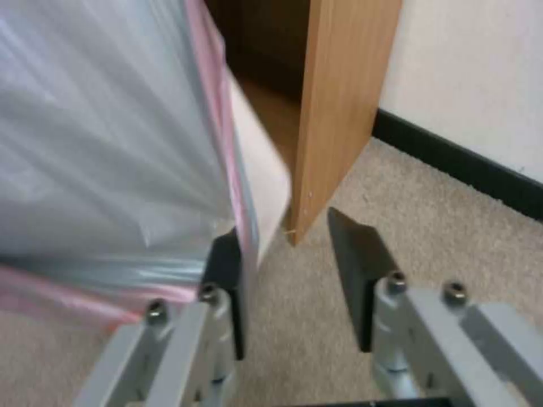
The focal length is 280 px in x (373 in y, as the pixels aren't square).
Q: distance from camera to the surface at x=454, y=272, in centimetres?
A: 43.7 cm
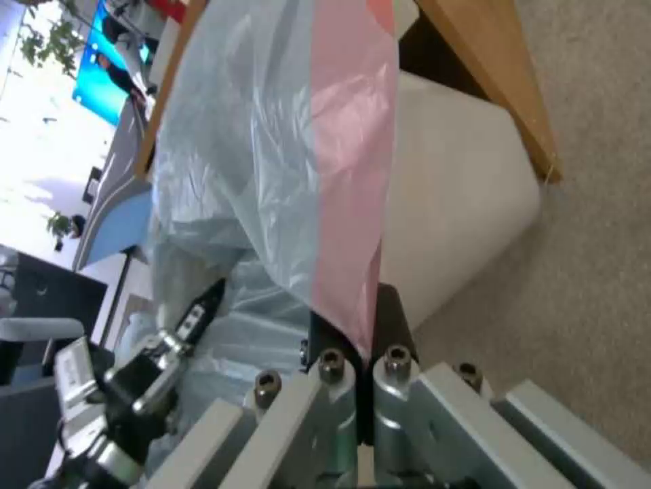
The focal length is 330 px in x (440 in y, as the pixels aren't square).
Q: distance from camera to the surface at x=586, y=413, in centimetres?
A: 34.0 cm
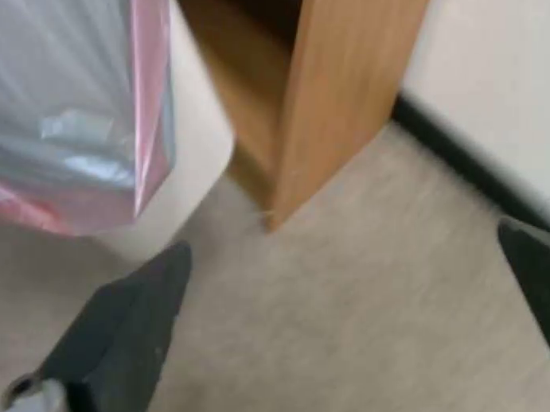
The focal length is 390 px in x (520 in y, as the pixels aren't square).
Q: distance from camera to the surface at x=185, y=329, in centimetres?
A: 41.9 cm
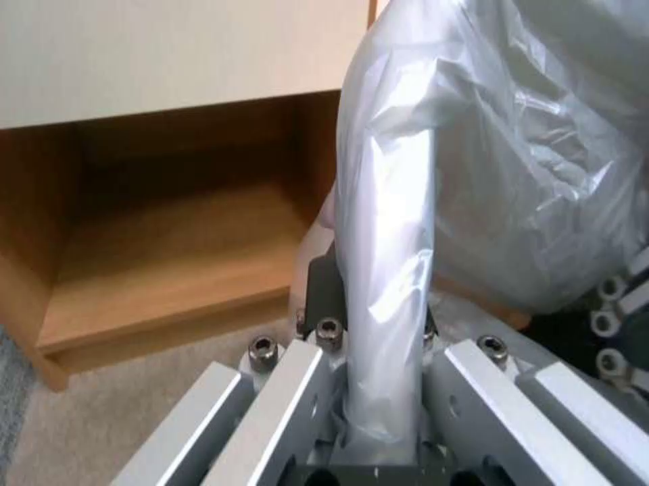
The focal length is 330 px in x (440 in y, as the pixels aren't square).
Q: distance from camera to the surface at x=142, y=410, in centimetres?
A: 42.4 cm
